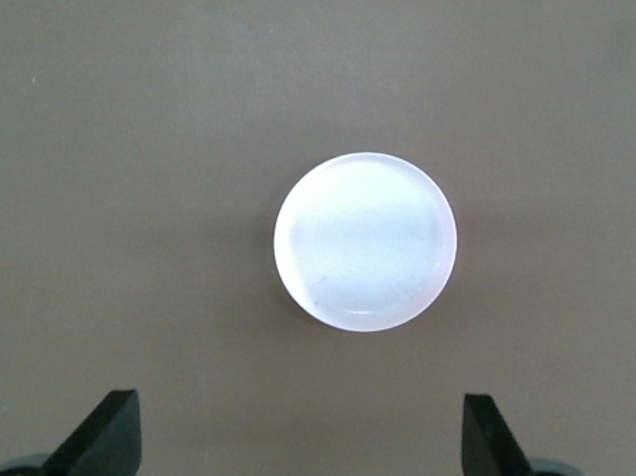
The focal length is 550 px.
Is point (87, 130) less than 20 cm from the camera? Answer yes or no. No
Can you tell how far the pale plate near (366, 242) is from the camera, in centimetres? It's about 57 cm away.
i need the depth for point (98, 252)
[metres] The depth is 0.58 m.
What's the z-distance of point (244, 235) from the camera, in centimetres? Estimated at 57 cm.
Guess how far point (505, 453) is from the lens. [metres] It's about 0.12 m away.
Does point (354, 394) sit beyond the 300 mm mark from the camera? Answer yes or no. Yes
